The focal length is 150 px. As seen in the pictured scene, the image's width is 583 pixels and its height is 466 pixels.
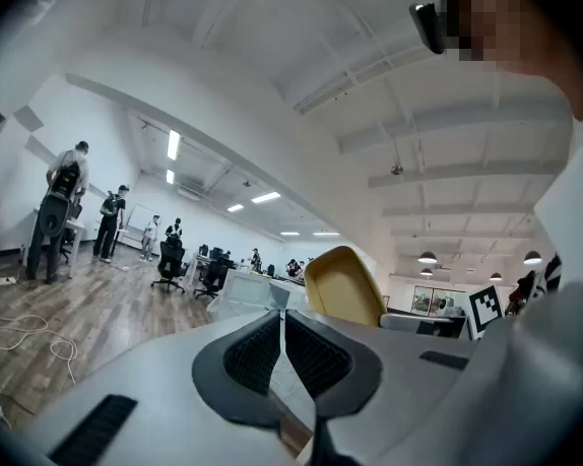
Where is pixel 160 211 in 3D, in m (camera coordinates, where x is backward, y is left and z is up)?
(-4.891, 5.146, 0.869)

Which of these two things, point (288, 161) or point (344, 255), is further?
point (288, 161)

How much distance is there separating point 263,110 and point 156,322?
10.083 ft

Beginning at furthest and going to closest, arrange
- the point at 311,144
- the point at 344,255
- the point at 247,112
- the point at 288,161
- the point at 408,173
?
the point at 408,173, the point at 311,144, the point at 288,161, the point at 247,112, the point at 344,255

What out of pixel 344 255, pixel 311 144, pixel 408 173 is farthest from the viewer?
pixel 408 173

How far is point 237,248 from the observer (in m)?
6.742

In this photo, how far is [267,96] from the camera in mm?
1716

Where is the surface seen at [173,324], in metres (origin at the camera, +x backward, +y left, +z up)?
(-1.499, 1.528, -1.199)

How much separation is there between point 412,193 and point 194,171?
23.080ft

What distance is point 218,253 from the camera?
18.874ft

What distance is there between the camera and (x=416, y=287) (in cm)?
530.4

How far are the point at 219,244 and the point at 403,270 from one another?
816.4 centimetres

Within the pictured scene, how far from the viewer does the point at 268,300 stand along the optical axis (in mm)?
1292

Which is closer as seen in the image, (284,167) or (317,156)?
(284,167)

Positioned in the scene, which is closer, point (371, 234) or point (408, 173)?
point (408, 173)

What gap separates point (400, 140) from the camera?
2377mm

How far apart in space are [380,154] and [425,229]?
153.72 inches

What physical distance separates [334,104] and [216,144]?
77.99 inches

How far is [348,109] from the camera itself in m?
2.053

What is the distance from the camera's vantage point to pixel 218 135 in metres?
1.361

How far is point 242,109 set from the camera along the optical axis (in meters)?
1.503

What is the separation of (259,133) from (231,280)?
172.1 centimetres

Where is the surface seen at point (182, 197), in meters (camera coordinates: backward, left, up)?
(-5.408, 4.488, 1.494)
